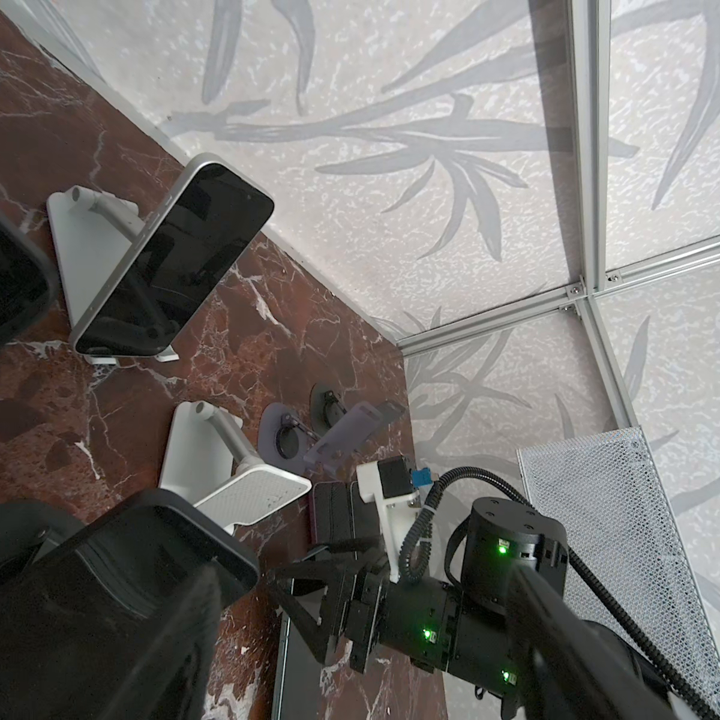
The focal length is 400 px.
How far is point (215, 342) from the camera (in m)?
0.39
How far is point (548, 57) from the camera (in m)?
0.40
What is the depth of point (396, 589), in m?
0.32
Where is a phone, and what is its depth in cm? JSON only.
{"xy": [215, 211], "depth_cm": 24.5}
